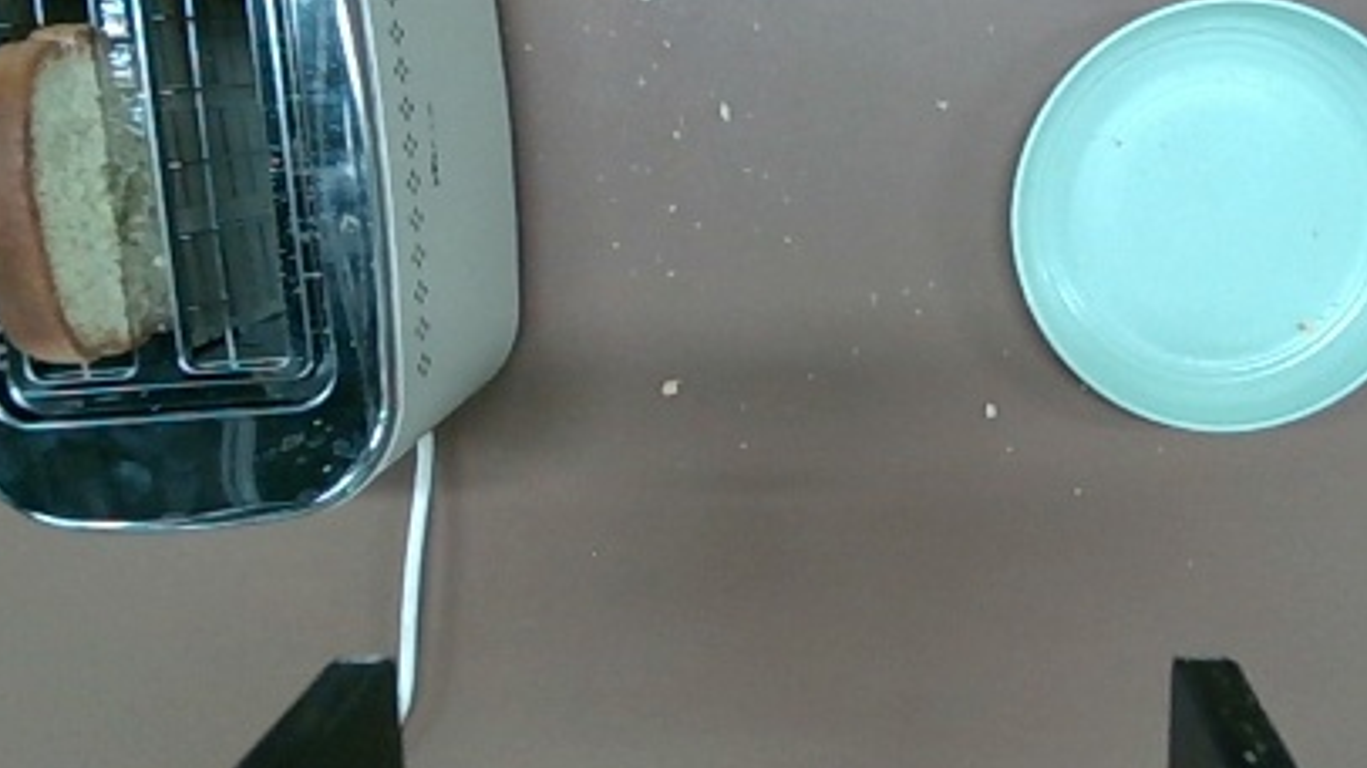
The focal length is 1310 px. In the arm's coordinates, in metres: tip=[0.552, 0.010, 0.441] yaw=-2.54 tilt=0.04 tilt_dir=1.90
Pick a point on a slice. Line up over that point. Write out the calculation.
Slice: at (58, 160)
Going straight down, the gripper lands at: (862, 200)
Gap right in the image: about -0.238 m
Gap up in the image: about 0.047 m
Image right, in the arm's axes = (cos(yaw), sin(yaw)) = (cos(-2.54), sin(-2.54)) = (-0.824, -0.566)
Image up, in the arm's axes = (-sin(yaw), cos(yaw)) = (0.566, -0.824)
Move = gap right * image right + gap up * image up = -0.238 * (-0.824, -0.566) + 0.047 * (0.566, -0.824) = (0.223, 0.096) m
Target = tip + move = (0.552, 0.010) + (0.223, 0.096) = (0.775, 0.106) m
Distance to move = sqrt(0.223^2 + 0.096^2) = 0.243 m
Lined up already (within 0.02 m)? 0.243 >= 0.02, so no
